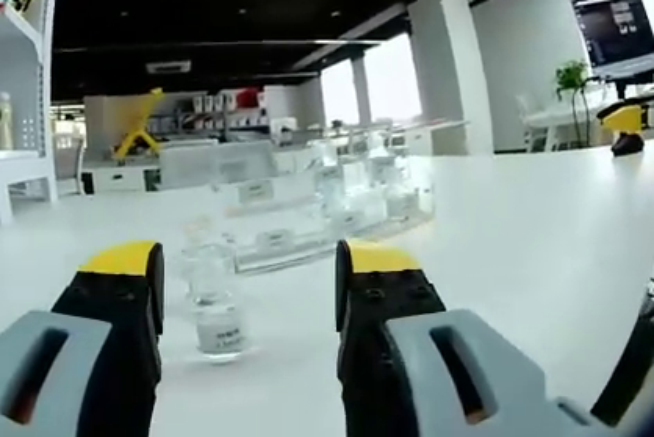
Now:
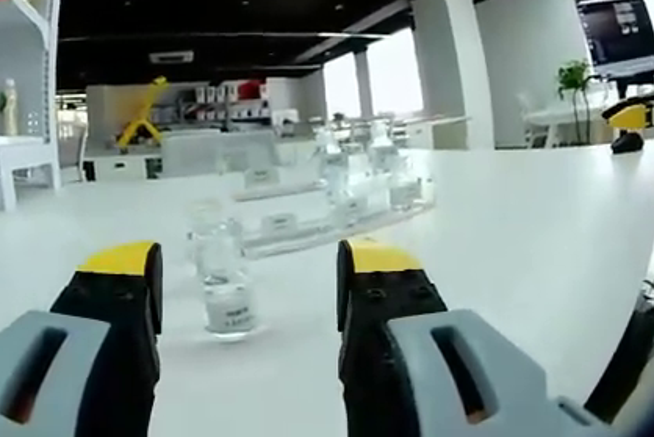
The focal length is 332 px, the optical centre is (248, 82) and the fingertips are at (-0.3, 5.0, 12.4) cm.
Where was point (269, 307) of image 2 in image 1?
[261, 328]
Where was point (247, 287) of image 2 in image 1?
[239, 307]
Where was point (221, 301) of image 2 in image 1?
[211, 322]
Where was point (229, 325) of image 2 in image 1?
[220, 346]
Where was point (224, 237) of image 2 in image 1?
[214, 258]
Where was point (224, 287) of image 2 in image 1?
[215, 308]
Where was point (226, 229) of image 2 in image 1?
[215, 250]
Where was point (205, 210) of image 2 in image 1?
[198, 229]
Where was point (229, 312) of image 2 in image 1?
[219, 334]
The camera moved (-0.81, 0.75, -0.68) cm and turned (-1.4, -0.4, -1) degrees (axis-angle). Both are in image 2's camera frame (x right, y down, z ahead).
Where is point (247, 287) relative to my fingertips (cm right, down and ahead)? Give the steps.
In image 1: (239, 307)
Lens distortion: too large to triangulate
Depth by eye ~ 21.2 cm
Right of the camera ~ 0.0 cm
Down from the camera ~ 15.2 cm
From the fingertips = (right, down, depth) - fingertips = (0.0, 15.2, 21.2) - (-0.3, 5.0, 12.4) = (0.3, 10.2, 8.8) cm
If I closed now, would that point be between the fingertips? no
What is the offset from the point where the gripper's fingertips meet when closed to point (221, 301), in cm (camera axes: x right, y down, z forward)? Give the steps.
In image 1: (211, 322)
Lens distortion: too large to triangulate
Depth by eye ~ 20.0 cm
Right of the camera ~ -1.9 cm
Down from the camera ~ 15.7 cm
From the fingertips = (right, down, depth) - fingertips = (-1.9, 15.7, 20.0) - (-0.3, 5.0, 12.4) = (-1.6, 10.7, 7.6) cm
If I closed now, would that point be between the fingertips? no
